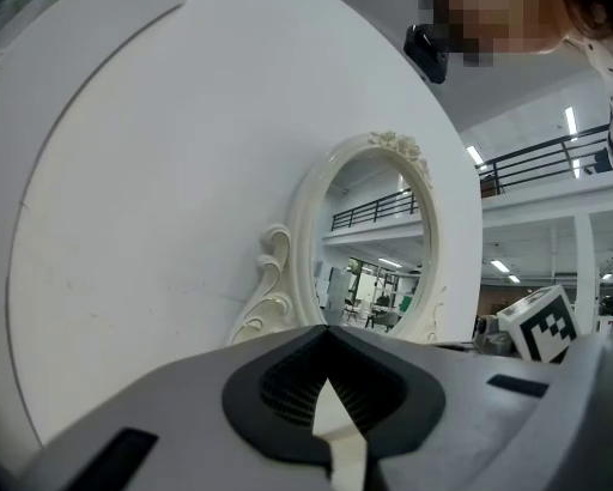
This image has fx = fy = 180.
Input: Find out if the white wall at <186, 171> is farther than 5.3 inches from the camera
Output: Yes
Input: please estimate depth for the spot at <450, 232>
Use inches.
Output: 24.3 inches
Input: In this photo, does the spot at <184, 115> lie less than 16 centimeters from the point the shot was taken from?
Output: No
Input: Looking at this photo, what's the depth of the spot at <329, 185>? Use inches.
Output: 15.0 inches
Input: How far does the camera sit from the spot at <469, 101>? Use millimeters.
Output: 2424 millimeters
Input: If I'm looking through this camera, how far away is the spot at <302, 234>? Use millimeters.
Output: 351 millimeters
